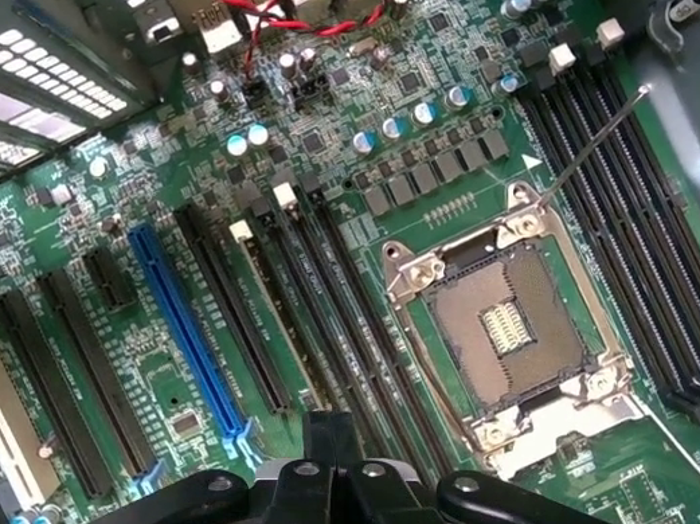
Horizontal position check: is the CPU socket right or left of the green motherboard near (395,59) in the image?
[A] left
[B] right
[B] right
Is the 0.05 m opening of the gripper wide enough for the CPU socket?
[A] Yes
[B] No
[B] No
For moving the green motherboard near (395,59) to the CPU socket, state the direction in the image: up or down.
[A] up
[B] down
[B] down
